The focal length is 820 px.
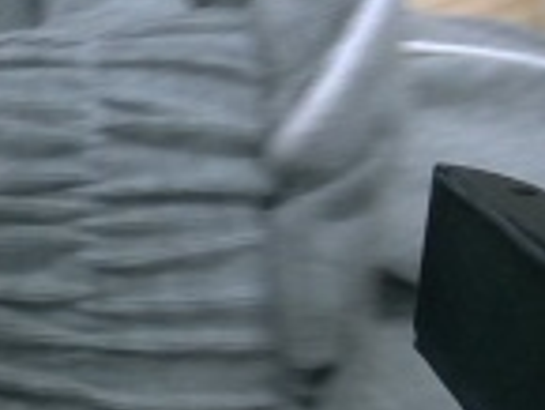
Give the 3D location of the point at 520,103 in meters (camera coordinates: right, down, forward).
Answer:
(0.050, -0.021, 0.183)

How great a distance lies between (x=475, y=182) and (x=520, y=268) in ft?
0.05

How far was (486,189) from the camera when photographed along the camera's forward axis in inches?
3.80

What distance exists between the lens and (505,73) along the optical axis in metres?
0.18

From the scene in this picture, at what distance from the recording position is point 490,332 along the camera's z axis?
9.1cm

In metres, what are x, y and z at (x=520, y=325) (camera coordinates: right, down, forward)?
(0.023, 0.011, 0.086)

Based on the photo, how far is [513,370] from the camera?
8.8 cm

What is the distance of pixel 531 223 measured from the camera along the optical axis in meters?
0.09

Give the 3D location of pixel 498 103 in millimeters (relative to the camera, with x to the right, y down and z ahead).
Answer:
(45, -21, 182)

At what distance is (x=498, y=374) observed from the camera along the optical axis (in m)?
0.09

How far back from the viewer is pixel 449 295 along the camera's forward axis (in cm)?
9.7

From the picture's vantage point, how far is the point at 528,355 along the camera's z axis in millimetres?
86

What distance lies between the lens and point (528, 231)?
0.286ft
